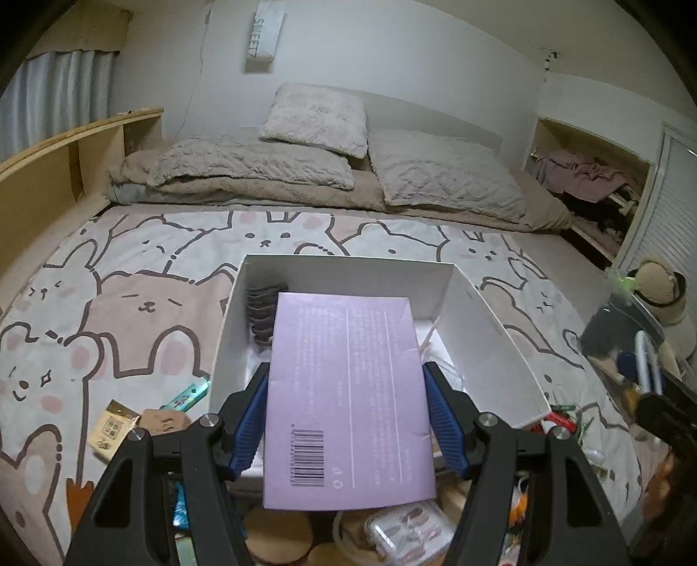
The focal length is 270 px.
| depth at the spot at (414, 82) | 903 mm |
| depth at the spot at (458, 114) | 1021 mm |
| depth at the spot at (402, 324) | 120 mm |
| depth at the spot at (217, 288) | 440 mm |
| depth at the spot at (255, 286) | 346 mm |
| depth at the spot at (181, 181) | 642 mm |
